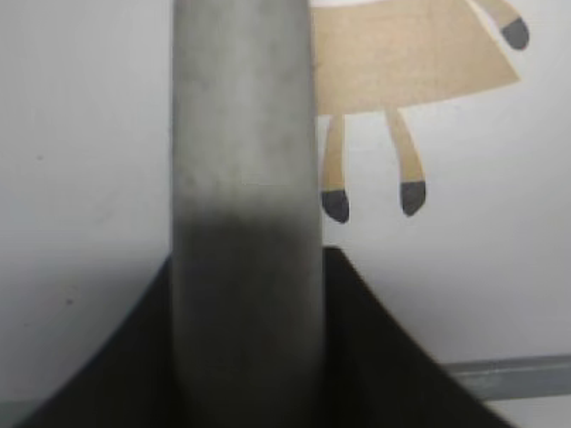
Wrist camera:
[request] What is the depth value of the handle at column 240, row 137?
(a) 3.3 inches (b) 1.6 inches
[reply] a
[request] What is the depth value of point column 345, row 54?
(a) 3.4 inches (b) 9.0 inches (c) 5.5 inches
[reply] c
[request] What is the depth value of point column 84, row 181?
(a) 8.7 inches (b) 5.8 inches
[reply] b
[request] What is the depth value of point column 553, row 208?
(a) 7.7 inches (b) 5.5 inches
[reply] b
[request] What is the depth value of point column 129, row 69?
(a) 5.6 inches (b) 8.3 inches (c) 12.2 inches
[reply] a
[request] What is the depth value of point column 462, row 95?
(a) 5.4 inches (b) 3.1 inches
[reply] a
